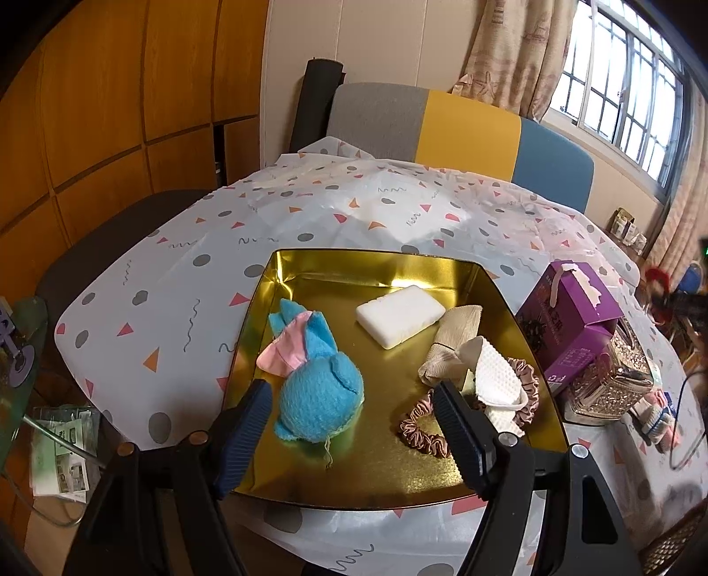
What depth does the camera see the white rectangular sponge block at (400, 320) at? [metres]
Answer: About 0.290 metres
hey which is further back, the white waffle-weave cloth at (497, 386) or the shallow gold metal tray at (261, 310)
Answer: The shallow gold metal tray
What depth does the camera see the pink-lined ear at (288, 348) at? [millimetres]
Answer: About 224 millimetres
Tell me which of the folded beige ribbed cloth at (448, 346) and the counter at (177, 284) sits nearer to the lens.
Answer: The folded beige ribbed cloth
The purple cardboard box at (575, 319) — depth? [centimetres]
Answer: About 19.3 centimetres
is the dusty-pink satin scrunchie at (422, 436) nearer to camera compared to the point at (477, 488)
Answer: Nope
